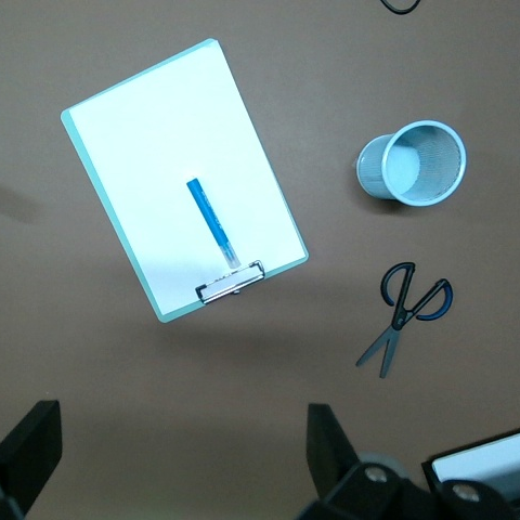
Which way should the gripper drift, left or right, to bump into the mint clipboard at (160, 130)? left
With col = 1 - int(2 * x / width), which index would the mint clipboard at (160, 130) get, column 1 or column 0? column 1
